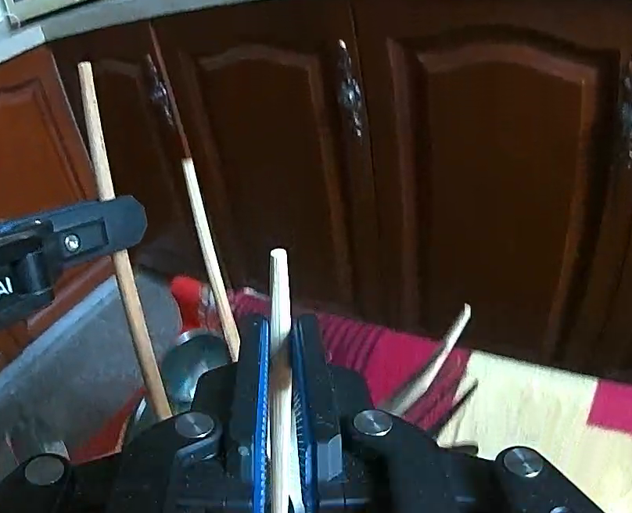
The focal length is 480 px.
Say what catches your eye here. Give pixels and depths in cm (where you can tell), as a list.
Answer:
- metal spoon (191, 360): 22.8 cm
- wooden handle (441, 356): 18.4 cm
- pale chopstick (278, 317)

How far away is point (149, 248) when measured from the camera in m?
1.265

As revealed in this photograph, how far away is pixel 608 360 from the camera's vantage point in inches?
28.59

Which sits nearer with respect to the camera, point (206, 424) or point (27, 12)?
point (206, 424)

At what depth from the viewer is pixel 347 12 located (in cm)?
59.7

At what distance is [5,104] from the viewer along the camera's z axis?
89.7cm

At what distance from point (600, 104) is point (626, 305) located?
1.082ft

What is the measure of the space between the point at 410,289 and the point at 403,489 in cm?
81.4

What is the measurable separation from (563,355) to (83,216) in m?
0.839

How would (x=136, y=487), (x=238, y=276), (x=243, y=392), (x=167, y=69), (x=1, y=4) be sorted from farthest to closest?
1. (x=1, y=4)
2. (x=238, y=276)
3. (x=167, y=69)
4. (x=243, y=392)
5. (x=136, y=487)

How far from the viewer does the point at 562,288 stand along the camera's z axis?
69.8 cm

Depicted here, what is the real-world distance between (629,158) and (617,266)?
6.93 inches

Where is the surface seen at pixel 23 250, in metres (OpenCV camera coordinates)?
(-0.069, 0.000, 0.100)

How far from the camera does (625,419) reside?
10.16 inches

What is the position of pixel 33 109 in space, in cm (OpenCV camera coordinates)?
(-66.6, -33.9, 96.2)

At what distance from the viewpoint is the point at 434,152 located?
2.212ft

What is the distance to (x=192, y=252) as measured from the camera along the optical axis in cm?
115.2

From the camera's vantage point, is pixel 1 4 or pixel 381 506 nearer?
pixel 381 506
